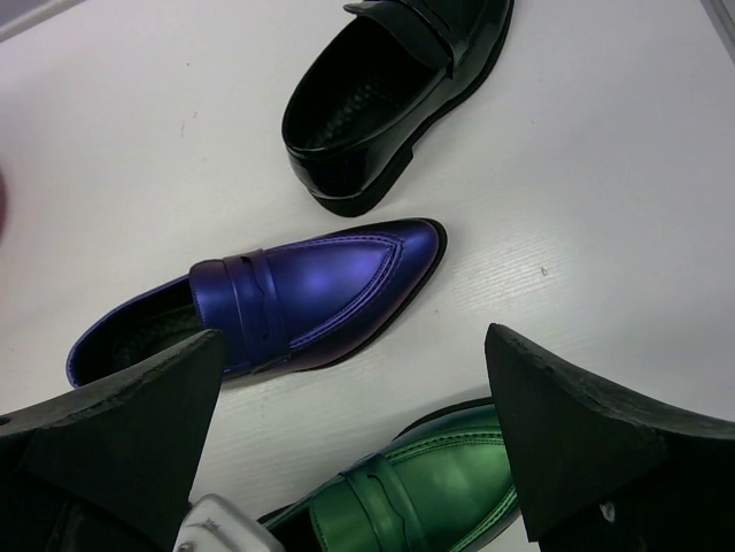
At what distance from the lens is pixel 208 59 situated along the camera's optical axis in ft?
1.50

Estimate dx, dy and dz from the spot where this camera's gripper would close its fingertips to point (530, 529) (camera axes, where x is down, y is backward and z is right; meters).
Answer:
(0.042, 0.038, 0.045)

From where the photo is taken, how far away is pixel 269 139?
0.43m

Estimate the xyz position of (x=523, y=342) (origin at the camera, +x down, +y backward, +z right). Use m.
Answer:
(0.017, -0.123, 0.042)

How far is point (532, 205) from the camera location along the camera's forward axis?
1.200 feet

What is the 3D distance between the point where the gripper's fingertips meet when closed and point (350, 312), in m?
0.19

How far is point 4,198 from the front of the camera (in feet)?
1.60

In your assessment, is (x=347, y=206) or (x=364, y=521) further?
(x=347, y=206)

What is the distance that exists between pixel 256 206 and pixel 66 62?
0.30 meters

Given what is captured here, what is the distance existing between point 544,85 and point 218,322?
32.3 centimetres

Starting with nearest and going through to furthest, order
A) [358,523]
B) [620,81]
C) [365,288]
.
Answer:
[358,523], [365,288], [620,81]

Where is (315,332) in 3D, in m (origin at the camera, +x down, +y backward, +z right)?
(0.040, -0.337, -0.040)

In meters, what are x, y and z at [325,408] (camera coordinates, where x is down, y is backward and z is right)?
(0.108, -0.380, -0.037)

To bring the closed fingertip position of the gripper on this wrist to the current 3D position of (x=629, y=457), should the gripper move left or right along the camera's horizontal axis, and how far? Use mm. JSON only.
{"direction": "right", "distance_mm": 44}

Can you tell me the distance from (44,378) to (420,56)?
1.505 feet

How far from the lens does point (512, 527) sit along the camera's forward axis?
1.104 feet

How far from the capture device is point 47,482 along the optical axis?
6.8 cm

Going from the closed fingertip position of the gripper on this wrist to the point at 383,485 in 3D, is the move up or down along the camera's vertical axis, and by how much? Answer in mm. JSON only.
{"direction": "down", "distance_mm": 115}

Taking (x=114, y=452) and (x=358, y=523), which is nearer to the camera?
(x=114, y=452)

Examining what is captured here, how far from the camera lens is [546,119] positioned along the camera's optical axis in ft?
1.23

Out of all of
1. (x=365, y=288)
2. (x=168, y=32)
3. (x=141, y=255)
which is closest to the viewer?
(x=365, y=288)

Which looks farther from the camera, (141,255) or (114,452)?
(141,255)

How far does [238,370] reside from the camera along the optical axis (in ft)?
1.08

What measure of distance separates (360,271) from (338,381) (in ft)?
0.34

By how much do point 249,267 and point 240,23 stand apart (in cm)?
28.4

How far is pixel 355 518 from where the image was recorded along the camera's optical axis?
0.28 m

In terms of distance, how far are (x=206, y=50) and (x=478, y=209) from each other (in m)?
0.32
